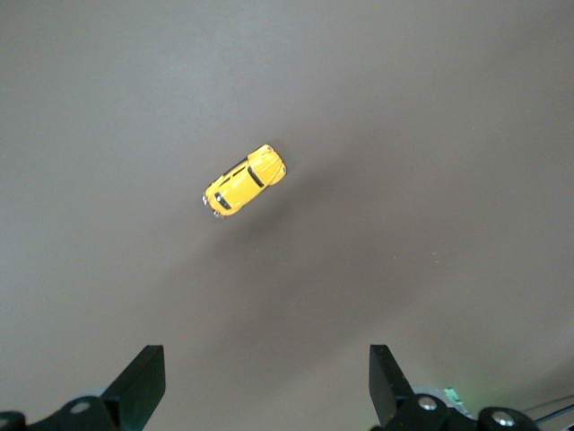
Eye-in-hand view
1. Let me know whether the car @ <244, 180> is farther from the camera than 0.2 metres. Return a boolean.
true
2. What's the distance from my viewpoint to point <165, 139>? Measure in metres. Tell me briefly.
The camera is separated from point <165, 139> by 0.423 metres.
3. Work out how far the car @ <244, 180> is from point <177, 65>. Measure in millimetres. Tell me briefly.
The actual distance between the car @ <244, 180> and point <177, 65> is close to 153 millimetres.
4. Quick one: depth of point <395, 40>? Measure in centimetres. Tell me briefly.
Along the camera's viewing axis, point <395, 40> is 42.1 centimetres out.
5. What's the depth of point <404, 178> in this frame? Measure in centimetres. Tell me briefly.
The z-distance from the camera to point <404, 178> is 47.4 centimetres.
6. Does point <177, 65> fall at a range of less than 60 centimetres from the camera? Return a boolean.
true
